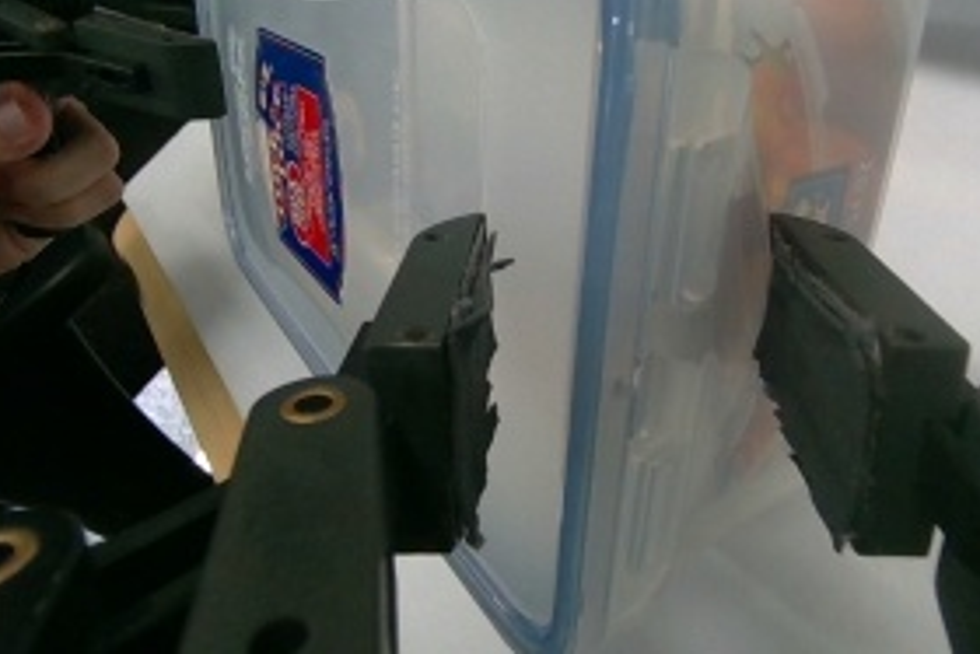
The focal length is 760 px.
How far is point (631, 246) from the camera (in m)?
0.086
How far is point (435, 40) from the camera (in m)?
0.134
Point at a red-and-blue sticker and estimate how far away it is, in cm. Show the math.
Position in the image: (299, 159)
Opposite edges: (284, 40), (319, 286)
Size in pixels = √((319 − 284)² + (286 − 40)²) = 248 px
Actual size ≈ 7.0 cm
Distance = focal length × actual size ÷ size in pixels = 760 × 7.0 ÷ 248 = 21.5 cm
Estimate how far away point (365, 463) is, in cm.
6.0
